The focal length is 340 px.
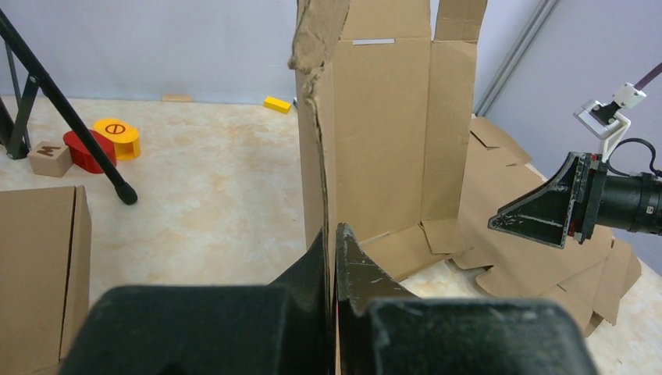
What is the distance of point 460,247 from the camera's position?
48.8cm

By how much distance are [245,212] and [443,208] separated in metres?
0.28

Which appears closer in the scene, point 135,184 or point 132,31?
point 135,184

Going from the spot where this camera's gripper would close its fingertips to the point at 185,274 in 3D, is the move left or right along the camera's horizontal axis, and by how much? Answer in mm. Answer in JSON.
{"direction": "left", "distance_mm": 167}

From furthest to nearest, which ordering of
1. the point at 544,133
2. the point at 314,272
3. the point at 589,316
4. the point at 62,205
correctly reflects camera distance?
the point at 544,133 → the point at 589,316 → the point at 62,205 → the point at 314,272

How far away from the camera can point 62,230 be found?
0.993ft

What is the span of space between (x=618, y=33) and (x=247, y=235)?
2.740ft

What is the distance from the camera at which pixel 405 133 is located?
1.307 feet

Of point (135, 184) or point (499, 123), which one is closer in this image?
point (135, 184)

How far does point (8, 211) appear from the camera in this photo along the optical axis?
302mm

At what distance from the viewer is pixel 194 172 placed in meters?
0.49

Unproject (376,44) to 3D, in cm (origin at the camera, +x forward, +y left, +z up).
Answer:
(33.2, -4.0, 14.2)

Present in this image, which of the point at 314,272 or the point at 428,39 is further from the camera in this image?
the point at 428,39

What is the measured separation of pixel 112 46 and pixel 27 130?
180 millimetres

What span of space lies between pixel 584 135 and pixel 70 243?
0.94 meters

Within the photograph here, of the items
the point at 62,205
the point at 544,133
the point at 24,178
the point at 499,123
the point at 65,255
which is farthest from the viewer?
the point at 499,123

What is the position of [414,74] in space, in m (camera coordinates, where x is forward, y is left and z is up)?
(0.371, -0.086, 0.124)

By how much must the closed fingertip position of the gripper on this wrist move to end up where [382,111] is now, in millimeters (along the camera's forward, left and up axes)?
(217, -49, 102)

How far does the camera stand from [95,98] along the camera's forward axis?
57.8cm

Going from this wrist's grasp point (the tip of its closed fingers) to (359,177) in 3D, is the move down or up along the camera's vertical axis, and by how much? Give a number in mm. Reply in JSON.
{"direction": "up", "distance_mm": 30}

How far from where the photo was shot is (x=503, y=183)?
26.27 inches

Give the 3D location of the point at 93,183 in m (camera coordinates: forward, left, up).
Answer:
(0.425, 0.310, 0.006)

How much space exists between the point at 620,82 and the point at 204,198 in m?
0.84

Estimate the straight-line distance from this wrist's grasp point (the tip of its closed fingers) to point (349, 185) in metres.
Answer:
0.23

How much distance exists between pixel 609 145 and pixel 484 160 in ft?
1.20

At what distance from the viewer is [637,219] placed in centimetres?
33.8

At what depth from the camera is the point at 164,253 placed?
0.38 metres
